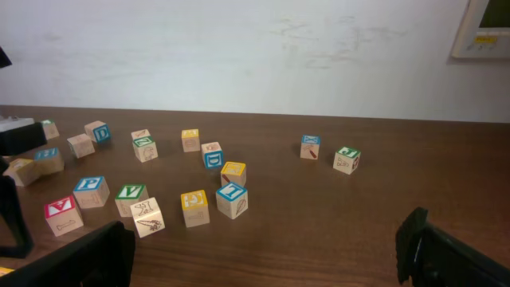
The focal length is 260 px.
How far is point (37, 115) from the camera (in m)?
0.648
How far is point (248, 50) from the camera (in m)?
0.578
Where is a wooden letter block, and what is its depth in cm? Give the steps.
Pixel: (62, 214)
Endpoints: (57, 201), (69, 230)
Apparent size = sqrt((69 - 57)^2 + (230 - 201)^2) = 31 px
Actual size ≈ 4.0 cm
Depth = focal length * actual size / apparent size = 260 * 4.0 / 31 = 33.5 cm
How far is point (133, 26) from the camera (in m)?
0.577
